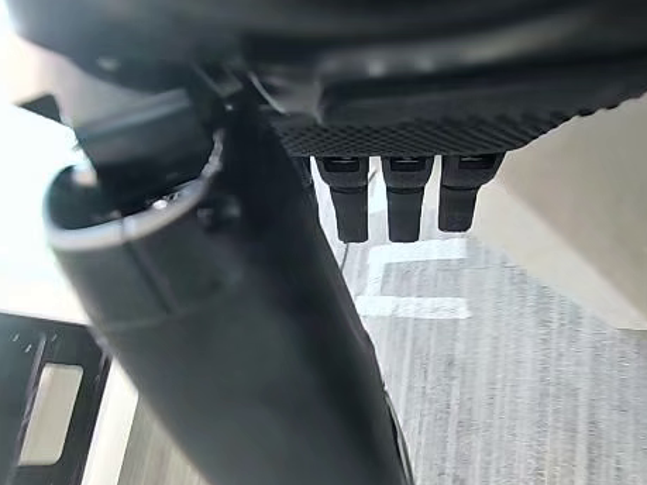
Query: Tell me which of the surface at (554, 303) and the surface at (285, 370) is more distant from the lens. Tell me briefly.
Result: The surface at (554, 303).
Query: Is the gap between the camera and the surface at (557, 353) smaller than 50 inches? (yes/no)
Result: Yes.
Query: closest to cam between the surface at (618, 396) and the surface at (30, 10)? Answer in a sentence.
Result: The surface at (30, 10) is the nearer one.
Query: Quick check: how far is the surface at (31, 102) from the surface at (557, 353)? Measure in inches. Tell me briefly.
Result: roughly 27.2 inches
